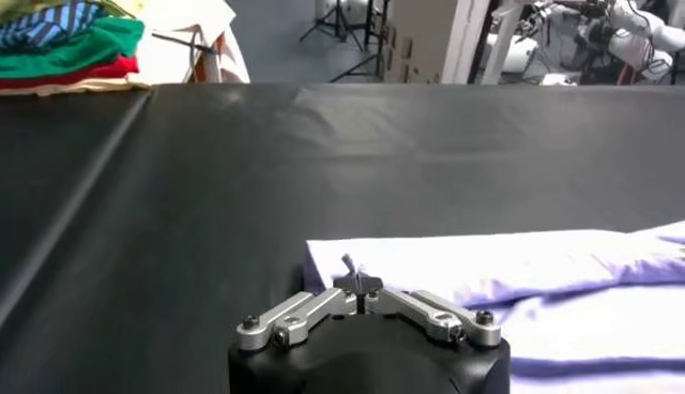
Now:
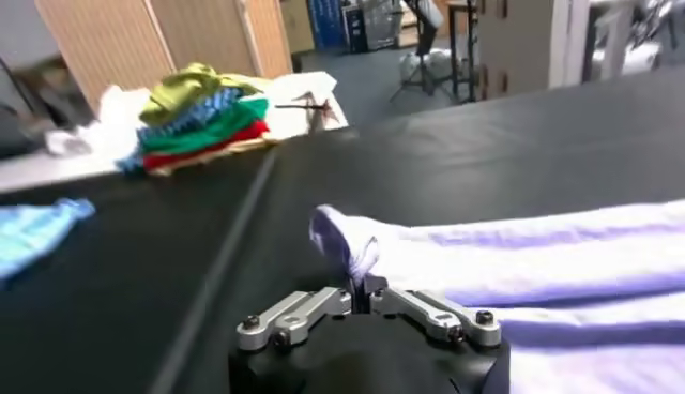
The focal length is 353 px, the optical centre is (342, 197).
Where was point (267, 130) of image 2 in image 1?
[133, 69]
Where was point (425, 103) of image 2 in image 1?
[335, 48]
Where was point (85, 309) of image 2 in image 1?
out of view
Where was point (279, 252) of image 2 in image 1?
[128, 240]
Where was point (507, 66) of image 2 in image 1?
[414, 35]
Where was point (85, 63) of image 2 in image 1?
out of view
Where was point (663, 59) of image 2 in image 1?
[537, 54]
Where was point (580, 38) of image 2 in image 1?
[477, 25]
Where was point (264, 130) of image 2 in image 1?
[130, 69]
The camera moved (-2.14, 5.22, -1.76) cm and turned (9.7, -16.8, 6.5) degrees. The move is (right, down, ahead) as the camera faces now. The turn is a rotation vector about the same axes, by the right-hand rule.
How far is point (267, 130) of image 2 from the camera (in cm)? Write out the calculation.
In image 1: (133, 69)
Lens distortion: small
With the camera's turn undone = (133, 69) rotated by (-9.7, 16.8, -6.5) degrees = (252, 159)
Shift in y = 159 - 130 = 29 px
Pixels from centre = 159 - 197 = -38 px
Depth = (focal length * move down - pixels from centre * move ahead) / shift = (353 * 5.22 - (-38) * (-1.76)) / 29 = (1842.66 - 66.88) / 29 = 1775.78 / 29 = 61.2 cm
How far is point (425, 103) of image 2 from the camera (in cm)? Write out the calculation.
In image 1: (335, 48)
Lens distortion: small
With the camera's turn undone = (335, 48) rotated by (-9.7, 16.8, -6.5) degrees = (425, 107)
Shift in y = 107 - 103 = 4 px, too small to triangulate
Estimated depth ≈ 307.7 cm
